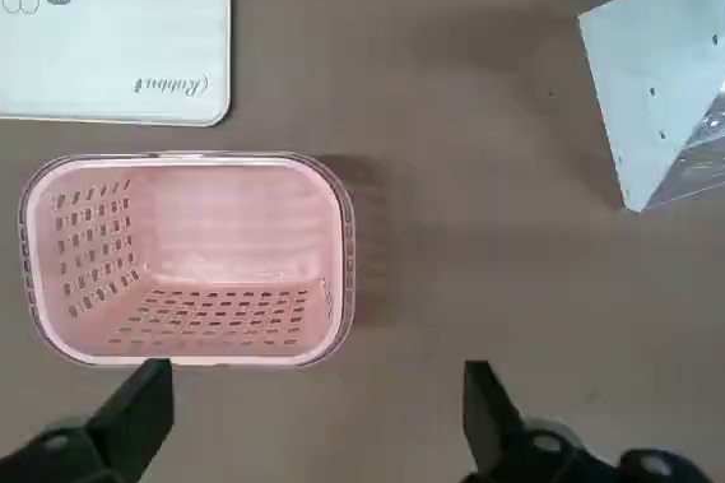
the pink basket end-to-end length: 296 mm.
the pink basket breadth: 197 mm.
